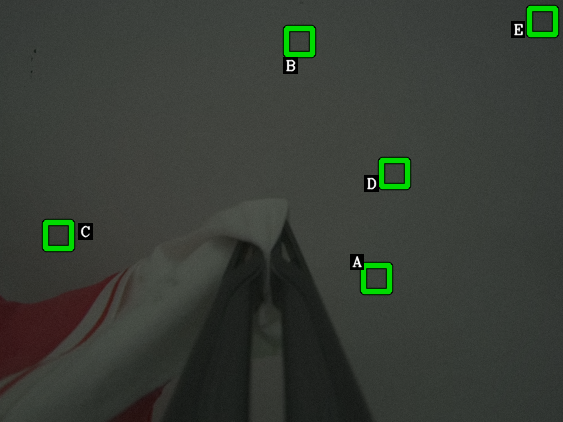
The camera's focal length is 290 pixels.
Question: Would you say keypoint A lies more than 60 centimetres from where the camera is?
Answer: No.

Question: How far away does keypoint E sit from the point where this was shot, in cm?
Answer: 31.7 centimetres.

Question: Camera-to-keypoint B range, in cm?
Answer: 35.5 centimetres.

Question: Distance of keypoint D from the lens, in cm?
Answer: 36.7 centimetres.

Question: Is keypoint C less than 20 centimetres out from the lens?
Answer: No.

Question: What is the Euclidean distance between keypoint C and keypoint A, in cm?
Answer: 41.9 centimetres.

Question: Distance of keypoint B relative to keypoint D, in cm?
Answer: 20.4 centimetres.

